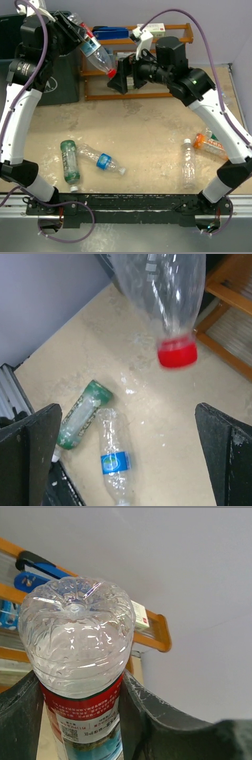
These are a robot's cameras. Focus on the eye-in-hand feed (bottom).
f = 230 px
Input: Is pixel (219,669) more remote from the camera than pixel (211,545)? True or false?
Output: true
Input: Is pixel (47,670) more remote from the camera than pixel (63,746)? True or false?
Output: false
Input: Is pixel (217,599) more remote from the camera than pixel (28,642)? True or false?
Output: true
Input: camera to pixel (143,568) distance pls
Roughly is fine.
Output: 55 cm
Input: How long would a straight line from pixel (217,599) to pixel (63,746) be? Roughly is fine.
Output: 69 cm
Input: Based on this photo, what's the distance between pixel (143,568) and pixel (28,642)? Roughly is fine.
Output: 49 cm
